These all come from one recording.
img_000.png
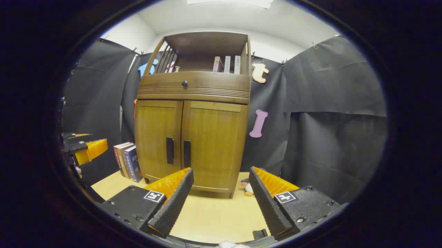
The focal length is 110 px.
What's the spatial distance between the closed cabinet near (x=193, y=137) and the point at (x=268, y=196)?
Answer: ~0.433 meters.
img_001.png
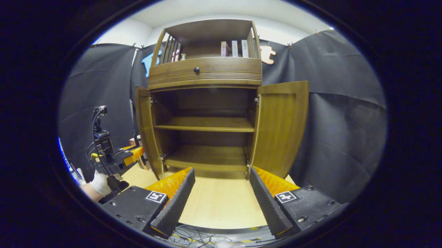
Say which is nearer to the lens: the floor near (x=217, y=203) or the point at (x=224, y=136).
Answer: The floor near (x=217, y=203).
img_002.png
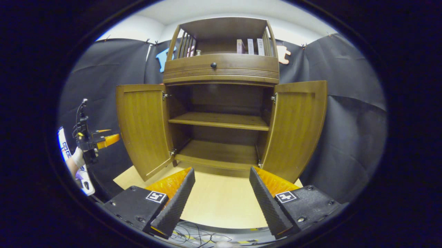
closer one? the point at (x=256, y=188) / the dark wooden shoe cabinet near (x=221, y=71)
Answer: The point at (x=256, y=188).
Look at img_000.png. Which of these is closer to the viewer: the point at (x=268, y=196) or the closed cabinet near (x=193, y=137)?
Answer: The point at (x=268, y=196).
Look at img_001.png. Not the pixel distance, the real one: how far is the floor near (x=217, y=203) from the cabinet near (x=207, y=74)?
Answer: ~0.678 meters.
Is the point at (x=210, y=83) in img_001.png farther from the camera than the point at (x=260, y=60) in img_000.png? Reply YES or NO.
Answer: NO.
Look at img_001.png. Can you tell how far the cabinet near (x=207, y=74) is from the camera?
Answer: ~0.412 meters.
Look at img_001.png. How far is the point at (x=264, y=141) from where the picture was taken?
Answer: ~0.402 meters.
